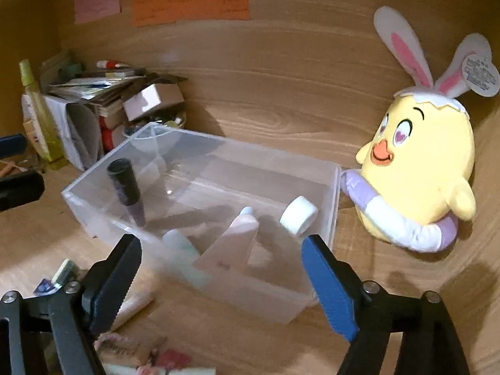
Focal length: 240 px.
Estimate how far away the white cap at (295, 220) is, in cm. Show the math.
Actual size ≈ 4.0 cm
Edges: (287, 231), (310, 202)
Size in the image = √((310 − 287)² + (231 − 202)²) = 37 px
Distance = focal length × actual size / size in the image = 240 × 4.0 / 37 = 25.9 cm
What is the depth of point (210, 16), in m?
0.295
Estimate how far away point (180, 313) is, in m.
0.197
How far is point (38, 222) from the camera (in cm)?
28.5
